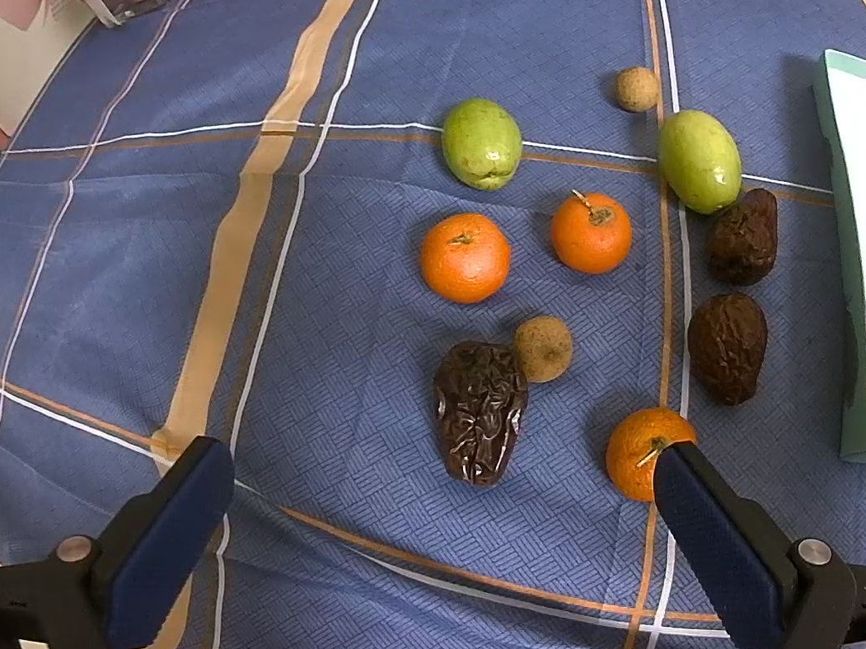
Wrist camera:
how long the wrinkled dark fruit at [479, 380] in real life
Around 56 millimeters, longest side.
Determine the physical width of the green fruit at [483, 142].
38 millimeters, roughly.
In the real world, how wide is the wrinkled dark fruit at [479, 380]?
Just about 33 millimeters.
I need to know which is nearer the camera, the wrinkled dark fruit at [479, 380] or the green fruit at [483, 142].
The wrinkled dark fruit is in front.
